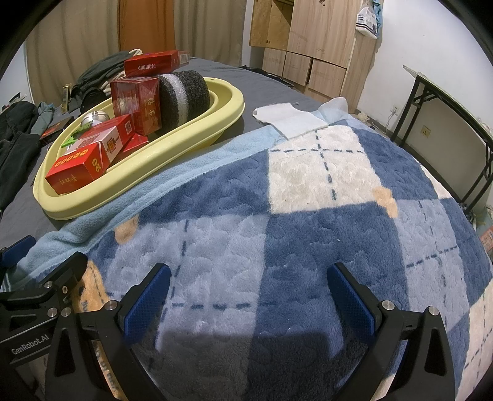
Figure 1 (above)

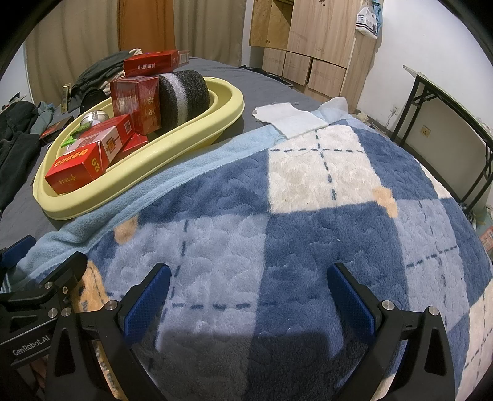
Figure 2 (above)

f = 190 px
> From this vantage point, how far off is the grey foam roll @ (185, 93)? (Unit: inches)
6.2
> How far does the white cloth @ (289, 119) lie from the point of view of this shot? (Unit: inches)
8.6
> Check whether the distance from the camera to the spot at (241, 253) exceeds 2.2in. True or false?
true
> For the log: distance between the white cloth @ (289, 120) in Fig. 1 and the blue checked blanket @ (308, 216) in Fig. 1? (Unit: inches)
5.5
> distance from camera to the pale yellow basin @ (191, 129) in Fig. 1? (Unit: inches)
5.6
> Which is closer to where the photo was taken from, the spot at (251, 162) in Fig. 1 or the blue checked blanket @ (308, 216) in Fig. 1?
blue checked blanket @ (308, 216) in Fig. 1
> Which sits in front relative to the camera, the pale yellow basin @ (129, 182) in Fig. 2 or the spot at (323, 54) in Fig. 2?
pale yellow basin @ (129, 182) in Fig. 2
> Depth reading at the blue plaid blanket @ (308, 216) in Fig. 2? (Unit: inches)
5.3
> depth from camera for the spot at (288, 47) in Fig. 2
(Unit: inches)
51.3
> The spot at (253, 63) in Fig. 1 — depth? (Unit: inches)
68.2
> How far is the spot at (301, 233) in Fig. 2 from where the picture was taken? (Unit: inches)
5.0
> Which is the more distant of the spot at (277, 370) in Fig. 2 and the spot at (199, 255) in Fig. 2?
spot at (199, 255) in Fig. 2
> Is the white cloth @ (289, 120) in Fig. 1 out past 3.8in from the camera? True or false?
true
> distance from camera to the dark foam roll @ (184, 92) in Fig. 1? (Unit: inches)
6.2
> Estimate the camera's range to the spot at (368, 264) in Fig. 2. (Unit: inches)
4.4
